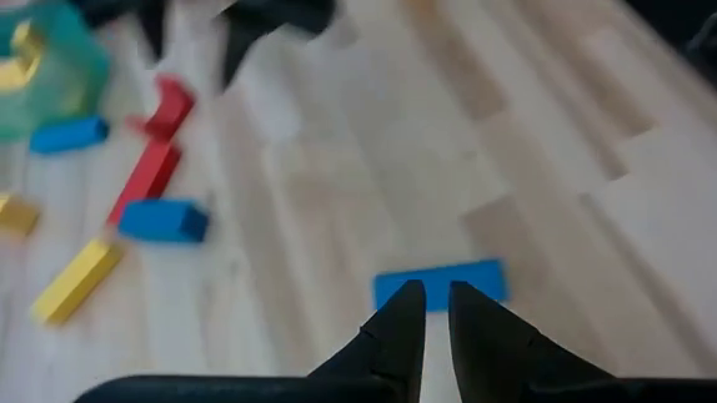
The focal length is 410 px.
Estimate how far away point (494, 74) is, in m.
0.367
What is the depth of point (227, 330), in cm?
31.3
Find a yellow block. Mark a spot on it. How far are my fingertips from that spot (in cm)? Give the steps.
Where the fingertips would meet: pixel (438, 299), depth ≈ 11.0 cm
Yellow block: pixel (90, 267), depth ≈ 34.1 cm
Forward = object depth - fingertip depth = 34.1 - 11.0 = 23.1 cm
Right of the fingertips ≈ -27.4 cm
Down from the fingertips ≈ 1.4 cm
Distance = sqrt(forward^2 + right^2 + down^2) = sqrt(23.1^2 + (-27.4)^2 + 1.4^2) = 35.9 cm
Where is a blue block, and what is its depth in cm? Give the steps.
Pixel: (481, 273)
Edge pixels: (437, 267), (443, 309)
Apparent size = sqrt((443 - 437)^2 + (309 - 267)^2) = 42 px
Actual size ≈ 3.0 cm
Distance from the camera = focal length * actual size / apparent size = 410 * 3.0 / 42 = 29.3 cm
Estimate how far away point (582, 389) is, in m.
0.043
